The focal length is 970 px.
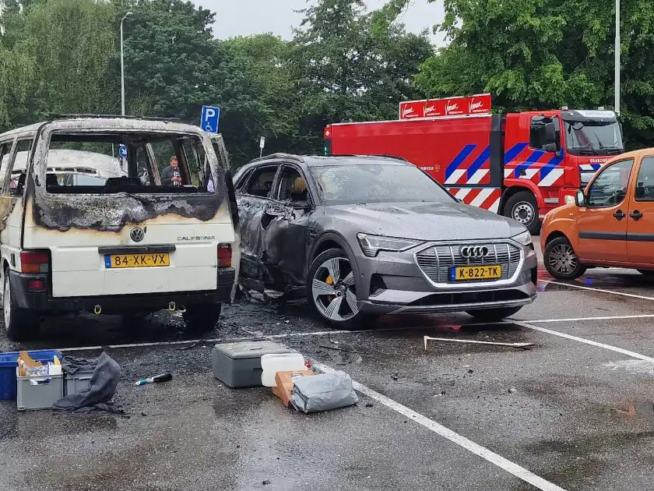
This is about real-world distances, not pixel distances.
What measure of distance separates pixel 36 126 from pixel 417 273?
347 centimetres

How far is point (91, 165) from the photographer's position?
30.8ft

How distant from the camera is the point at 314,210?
9493 mm

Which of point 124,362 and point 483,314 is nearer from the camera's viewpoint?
point 124,362

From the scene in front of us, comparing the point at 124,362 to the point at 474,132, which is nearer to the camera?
the point at 124,362

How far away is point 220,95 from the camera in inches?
2403

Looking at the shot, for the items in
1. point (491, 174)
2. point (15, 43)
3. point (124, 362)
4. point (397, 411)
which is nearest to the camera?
point (397, 411)

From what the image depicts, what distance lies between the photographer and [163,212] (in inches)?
315

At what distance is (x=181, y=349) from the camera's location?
800 cm

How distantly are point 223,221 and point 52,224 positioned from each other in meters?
1.37

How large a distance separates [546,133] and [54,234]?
1443 cm

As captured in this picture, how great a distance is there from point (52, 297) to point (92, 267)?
39cm

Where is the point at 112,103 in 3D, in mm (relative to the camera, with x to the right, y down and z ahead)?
(-12849, -8519, 58879)

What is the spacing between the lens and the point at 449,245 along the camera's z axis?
332 inches

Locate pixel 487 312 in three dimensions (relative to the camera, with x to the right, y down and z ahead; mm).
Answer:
(1532, 642, 9245)

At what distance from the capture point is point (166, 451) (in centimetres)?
514

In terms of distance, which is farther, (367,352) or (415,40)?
(415,40)

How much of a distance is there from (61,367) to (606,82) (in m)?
31.3

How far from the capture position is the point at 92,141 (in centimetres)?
892

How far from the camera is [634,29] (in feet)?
111

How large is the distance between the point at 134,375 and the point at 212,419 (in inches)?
55.8

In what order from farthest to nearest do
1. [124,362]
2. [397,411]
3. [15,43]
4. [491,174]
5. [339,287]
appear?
[15,43]
[491,174]
[339,287]
[124,362]
[397,411]

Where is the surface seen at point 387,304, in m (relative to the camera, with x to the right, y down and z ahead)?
(0.52, 0.51, 8.38)
